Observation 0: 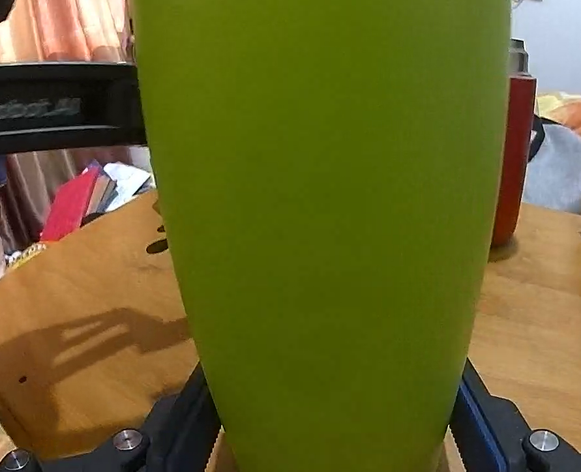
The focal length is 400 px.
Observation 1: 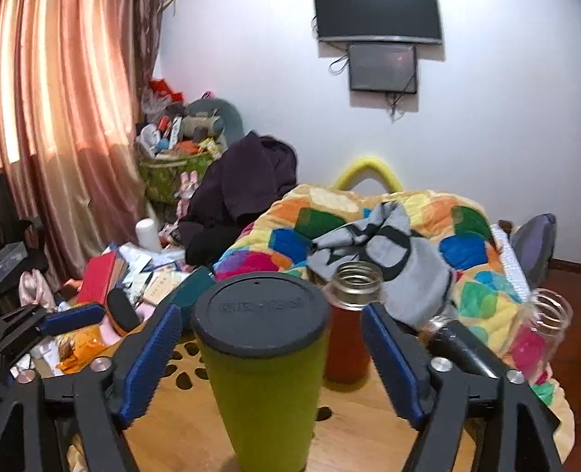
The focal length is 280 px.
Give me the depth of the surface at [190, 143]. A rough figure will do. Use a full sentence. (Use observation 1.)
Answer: The camera is separated from the surface at [190, 143] by 1.74m.
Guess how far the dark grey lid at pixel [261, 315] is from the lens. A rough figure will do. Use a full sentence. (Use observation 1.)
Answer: The dark grey lid at pixel [261, 315] lies at roughly 0.12m from the camera.
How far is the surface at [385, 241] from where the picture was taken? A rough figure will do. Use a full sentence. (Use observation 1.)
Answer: The surface at [385, 241] sits 0.58m from the camera.
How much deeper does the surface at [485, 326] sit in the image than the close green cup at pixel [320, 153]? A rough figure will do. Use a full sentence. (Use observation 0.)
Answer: Relative to the close green cup at pixel [320, 153], the surface at [485, 326] is further back by 0.12m.
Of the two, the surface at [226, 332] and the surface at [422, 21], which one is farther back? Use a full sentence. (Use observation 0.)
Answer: Looking at the surface at [226, 332] and the surface at [422, 21], the one further back is the surface at [226, 332].
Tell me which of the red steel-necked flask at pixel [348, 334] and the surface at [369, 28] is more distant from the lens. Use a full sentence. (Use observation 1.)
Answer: Checking the red steel-necked flask at pixel [348, 334] against the surface at [369, 28], the farther from the camera turns out to be the surface at [369, 28].
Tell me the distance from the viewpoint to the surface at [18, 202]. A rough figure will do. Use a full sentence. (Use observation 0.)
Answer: The depth of the surface at [18, 202] is 1.51m.
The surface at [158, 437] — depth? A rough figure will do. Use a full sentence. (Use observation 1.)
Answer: The camera is separated from the surface at [158, 437] by 0.20m.
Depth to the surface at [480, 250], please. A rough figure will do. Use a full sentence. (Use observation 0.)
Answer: The depth of the surface at [480, 250] is 0.06m.
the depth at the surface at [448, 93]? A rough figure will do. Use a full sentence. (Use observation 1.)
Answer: The surface at [448, 93] sits 1.30m from the camera.
